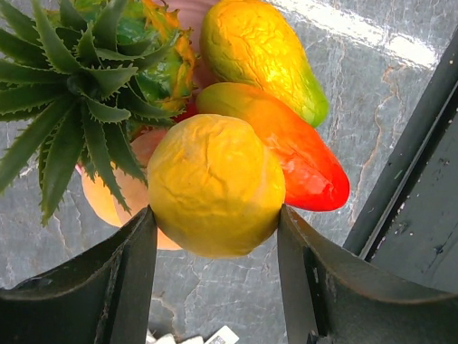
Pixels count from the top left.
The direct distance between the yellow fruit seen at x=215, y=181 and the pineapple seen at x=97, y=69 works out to 75 mm.
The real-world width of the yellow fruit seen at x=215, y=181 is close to 52 mm.
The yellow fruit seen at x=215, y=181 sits 127 mm from the camera.
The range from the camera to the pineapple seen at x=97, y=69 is 153 mm.
